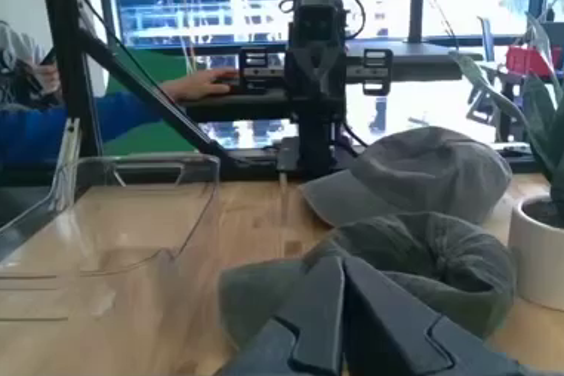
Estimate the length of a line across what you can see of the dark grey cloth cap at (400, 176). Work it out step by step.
Real span ≈ 23.8 cm
Edges: (321, 178), (511, 174)
Span in the image = sqrt((511 - 321)^2 + (178 - 174)^2) = 190 px
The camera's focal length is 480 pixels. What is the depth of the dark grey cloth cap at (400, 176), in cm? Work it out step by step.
Distance = focal length * real span / span in the image = 480 * 23.8 / 190 = 60.1 cm
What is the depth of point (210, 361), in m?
0.362
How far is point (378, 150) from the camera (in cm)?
65.7
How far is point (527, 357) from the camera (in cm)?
35.6
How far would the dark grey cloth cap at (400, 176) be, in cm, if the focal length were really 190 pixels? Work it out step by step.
Distance = focal length * real span / span in the image = 190 * 23.8 / 190 = 23.8 cm
